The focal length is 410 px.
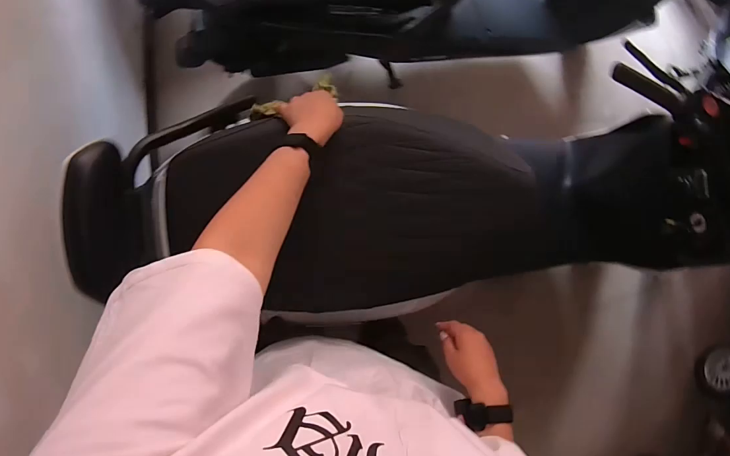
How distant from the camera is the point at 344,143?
0.65m

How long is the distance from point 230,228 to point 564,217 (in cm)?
103.7

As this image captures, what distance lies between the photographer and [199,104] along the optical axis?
143.8cm

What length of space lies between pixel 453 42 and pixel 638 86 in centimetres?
64.4

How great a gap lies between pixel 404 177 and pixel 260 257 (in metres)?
0.36

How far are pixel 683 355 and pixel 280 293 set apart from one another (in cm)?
201.3

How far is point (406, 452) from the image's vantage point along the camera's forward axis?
24.9 centimetres

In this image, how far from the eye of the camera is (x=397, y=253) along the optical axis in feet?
2.27

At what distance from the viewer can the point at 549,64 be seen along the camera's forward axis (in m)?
1.48

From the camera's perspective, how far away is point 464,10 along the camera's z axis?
3.361ft

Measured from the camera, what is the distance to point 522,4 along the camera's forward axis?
1.13 meters

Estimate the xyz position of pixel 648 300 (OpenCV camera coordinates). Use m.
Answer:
(1.331, 0.321, 1.539)

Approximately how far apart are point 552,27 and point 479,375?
4.374 ft

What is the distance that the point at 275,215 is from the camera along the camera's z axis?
387 mm

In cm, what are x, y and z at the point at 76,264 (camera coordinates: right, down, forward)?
(-31.1, 3.5, 35.7)

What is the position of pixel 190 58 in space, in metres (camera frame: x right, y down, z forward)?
(-0.523, -0.520, 1.078)

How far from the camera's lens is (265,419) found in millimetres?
211

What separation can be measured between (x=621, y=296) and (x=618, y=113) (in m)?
0.81
